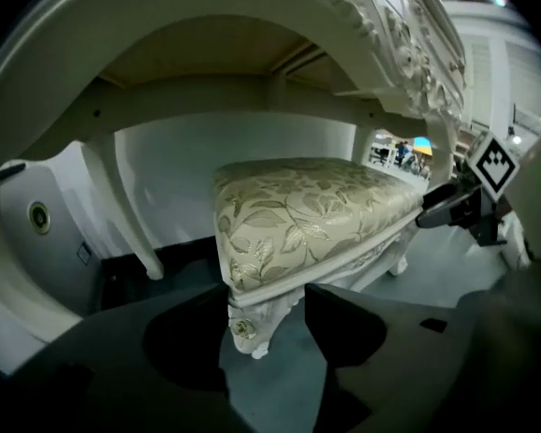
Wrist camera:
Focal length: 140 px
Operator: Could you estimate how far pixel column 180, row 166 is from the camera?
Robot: The camera is 0.374 meters from pixel column 180, row 166.
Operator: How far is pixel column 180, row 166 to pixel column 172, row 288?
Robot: Around 0.434 meters.
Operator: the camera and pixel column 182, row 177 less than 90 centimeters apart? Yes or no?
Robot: yes
